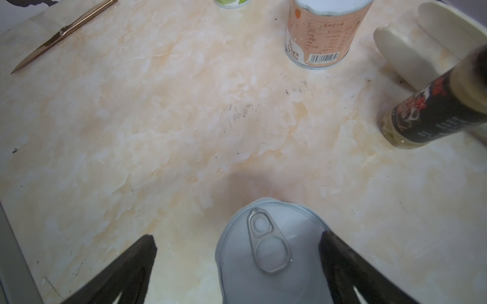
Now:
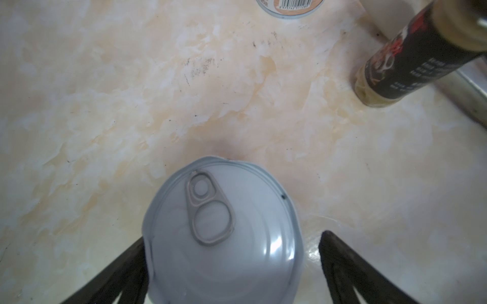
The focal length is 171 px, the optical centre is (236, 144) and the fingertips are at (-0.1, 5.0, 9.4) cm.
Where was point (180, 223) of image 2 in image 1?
[245, 253]
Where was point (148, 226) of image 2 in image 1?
[218, 254]
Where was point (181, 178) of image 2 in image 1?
[243, 215]
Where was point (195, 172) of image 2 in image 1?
[254, 210]
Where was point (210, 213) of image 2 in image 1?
[269, 246]
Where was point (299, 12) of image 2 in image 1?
[326, 64]
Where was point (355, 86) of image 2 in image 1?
[383, 129]
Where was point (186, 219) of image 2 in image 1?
[249, 250]
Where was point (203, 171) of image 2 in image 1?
[262, 210]
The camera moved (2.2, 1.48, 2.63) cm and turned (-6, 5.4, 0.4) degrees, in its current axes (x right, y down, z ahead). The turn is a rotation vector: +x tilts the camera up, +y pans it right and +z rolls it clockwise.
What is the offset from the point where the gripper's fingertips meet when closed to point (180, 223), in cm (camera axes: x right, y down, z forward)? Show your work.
In image 1: (245, 253)
Lens distortion: small
With the camera's turn undone = (245, 253) rotated by (6, -5.4, -0.4) degrees = (229, 229)
Shift in x = 229 - 180 = 49 px
Pixels from centre = 229 - 236 = -7 px
Depth = (focal length * move right - pixels from centre * move ahead) / shift = (171 * 2.2 - (-7) * 2.63) / 49 = (376.2 - (-18.41)) / 49 = 394.61 / 49 = 8.1 cm
Right of the camera ≈ -2.6 cm
Down from the camera ≈ 3.5 cm
From the fingertips = (right, down, depth) - fingertips = (-2.6, 3.5, 8.1) - (-0.1, 5.0, 9.4) = (-2.5, -1.5, -1.3) cm
If I closed now, would that point be between the fingertips? no
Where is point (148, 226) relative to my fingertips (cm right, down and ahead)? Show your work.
In image 1: (218, 254)
Lens distortion: small
With the camera's turn undone = (218, 254) rotated by (6, -5.4, -0.4) degrees = (204, 232)
Shift in x = 204 - 148 = 56 px
Pixels from centre = 204 - 236 = -32 px
Depth = (focal length * move right - pixels from centre * move ahead) / shift = (171 * 2.2 - (-32) * 2.63) / 56 = (376.2 - (-84.16)) / 56 = 460.36 / 56 = 8.2 cm
Right of the camera ≈ -4.3 cm
Down from the camera ≈ 3.7 cm
From the fingertips = (right, down, depth) - fingertips = (-4.3, 3.7, 8.2) - (-0.1, 5.0, 9.4) = (-4.2, -1.3, -1.2) cm
If I closed now, would that point be between the fingertips? maybe
